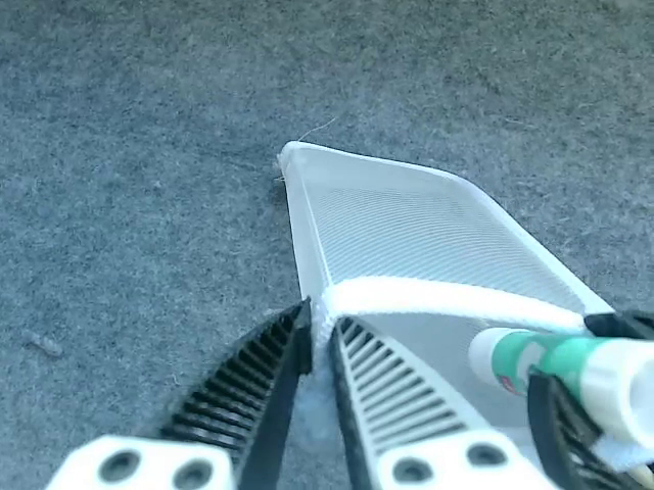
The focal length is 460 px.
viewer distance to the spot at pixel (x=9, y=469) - 279 mm.
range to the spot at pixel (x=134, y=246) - 308 mm.
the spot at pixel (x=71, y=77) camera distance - 333 mm.
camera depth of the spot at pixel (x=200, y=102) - 328 mm.
